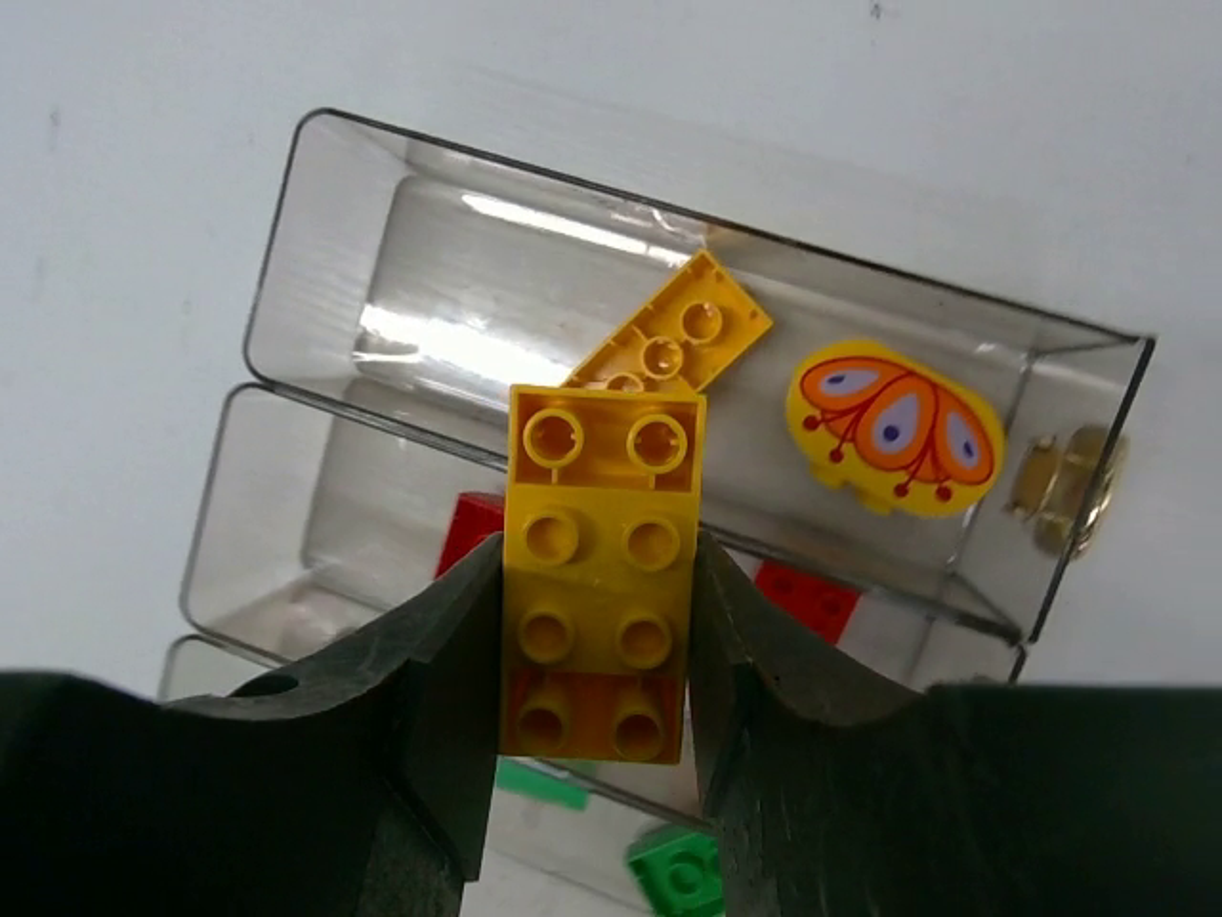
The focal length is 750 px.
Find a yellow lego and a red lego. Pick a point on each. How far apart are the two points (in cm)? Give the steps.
Yellow lego: pixel (701, 319), depth ≈ 23.1 cm
Red lego: pixel (821, 602), depth ≈ 23.2 cm
Difference across the image ≈ 9.5 cm
Depth difference = 23.2 - 23.1 = 0.1 cm
Total distance = √(difference across the image² + depth difference²) = √(9.5² + 0.1²) = 9.5 cm
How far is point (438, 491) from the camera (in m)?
0.270
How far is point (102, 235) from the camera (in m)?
0.280
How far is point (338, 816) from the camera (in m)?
0.061
